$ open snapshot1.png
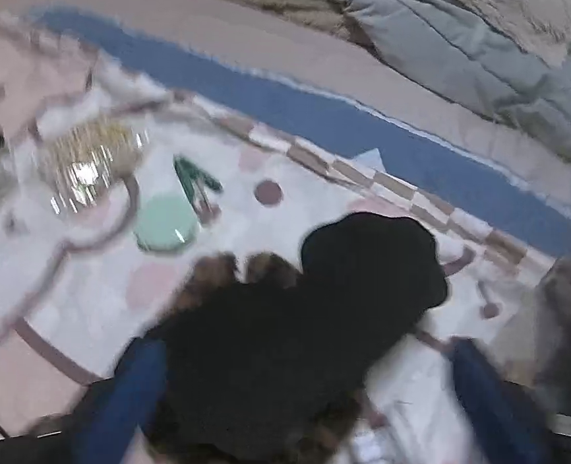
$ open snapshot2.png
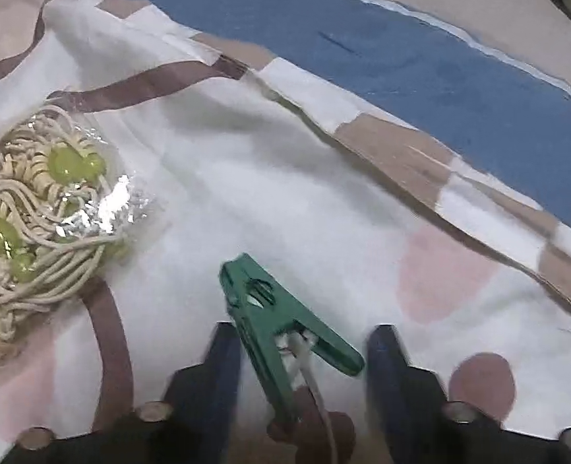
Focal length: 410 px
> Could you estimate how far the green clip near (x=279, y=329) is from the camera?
11.5 centimetres
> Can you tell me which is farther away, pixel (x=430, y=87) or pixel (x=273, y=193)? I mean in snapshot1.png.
pixel (x=430, y=87)
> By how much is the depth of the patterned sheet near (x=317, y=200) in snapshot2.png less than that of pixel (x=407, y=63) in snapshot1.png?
39.8 centimetres
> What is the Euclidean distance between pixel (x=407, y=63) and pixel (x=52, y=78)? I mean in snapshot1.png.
47.4 centimetres
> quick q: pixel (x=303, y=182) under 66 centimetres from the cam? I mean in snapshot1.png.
yes
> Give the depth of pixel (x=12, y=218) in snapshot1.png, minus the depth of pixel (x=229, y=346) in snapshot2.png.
19.8 centimetres
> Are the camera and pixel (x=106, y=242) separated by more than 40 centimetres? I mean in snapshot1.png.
no
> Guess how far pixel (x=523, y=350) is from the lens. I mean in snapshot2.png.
10.9 centimetres
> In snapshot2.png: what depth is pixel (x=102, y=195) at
12.9 centimetres
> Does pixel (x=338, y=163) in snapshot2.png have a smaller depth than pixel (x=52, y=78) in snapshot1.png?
yes
